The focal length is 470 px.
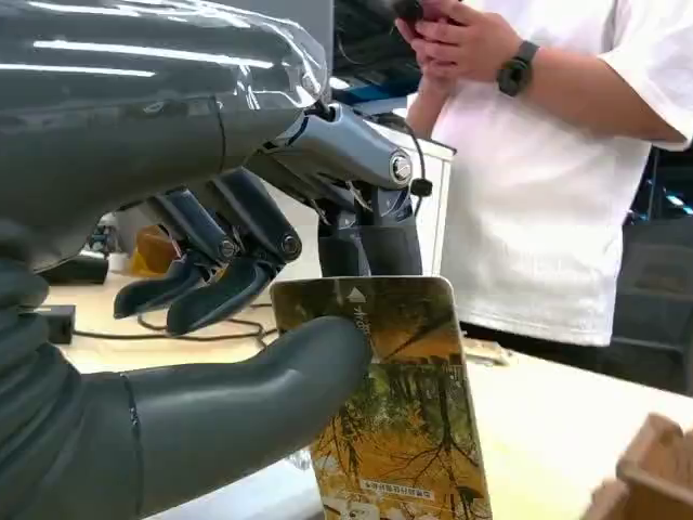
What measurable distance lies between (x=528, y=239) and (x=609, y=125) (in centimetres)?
16.9

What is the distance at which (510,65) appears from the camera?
1.836 feet

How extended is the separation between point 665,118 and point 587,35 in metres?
0.146

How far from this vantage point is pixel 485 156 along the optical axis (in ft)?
2.149

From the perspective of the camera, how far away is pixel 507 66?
562mm

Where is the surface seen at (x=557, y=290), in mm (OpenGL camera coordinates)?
(282, -41, -618)

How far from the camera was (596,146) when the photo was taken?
1.912 feet

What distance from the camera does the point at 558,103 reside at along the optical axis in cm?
56.4

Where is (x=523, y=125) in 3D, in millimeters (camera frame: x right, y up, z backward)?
(237, 181, -621)

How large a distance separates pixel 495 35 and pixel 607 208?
263mm

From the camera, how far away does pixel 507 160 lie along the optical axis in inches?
25.03

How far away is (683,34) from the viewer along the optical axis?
0.510 meters

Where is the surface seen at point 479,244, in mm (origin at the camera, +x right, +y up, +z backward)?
(190, 22, -666)

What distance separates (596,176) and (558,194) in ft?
0.164

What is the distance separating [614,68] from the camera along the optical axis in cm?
53.1

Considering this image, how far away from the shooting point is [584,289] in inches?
23.97
